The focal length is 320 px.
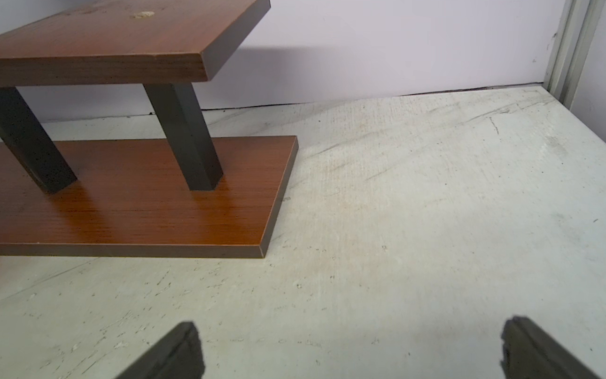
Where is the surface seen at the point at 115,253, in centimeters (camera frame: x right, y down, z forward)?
(-15.4, 4.8, 30.2)

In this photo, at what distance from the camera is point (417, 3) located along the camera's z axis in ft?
1.21

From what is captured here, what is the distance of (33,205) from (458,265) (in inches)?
15.64

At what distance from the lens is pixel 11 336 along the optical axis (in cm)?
26.6

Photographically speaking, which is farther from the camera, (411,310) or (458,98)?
(458,98)

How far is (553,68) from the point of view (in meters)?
0.39

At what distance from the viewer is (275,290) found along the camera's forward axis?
0.25m

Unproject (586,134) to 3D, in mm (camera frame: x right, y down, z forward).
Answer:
(334, -59, 320)

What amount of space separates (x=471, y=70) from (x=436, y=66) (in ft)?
0.17

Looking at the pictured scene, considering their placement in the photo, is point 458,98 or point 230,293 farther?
point 458,98

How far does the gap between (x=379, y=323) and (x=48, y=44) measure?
0.872ft

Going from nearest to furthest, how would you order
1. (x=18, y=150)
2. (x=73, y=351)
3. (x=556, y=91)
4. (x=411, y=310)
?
(x=411, y=310)
(x=73, y=351)
(x=18, y=150)
(x=556, y=91)

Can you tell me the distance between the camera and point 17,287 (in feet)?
0.98

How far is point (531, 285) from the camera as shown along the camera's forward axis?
0.21 meters

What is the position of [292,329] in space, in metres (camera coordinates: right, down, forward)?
(-0.005, 0.087, 0.227)

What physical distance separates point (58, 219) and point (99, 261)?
65 mm

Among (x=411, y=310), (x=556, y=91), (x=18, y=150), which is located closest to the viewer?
(x=411, y=310)

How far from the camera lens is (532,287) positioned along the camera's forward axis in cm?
21.2

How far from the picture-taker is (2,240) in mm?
321

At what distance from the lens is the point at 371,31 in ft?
1.30

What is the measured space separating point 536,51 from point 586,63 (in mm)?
63

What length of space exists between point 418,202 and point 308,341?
14.9 centimetres

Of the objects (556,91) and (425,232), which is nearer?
(425,232)
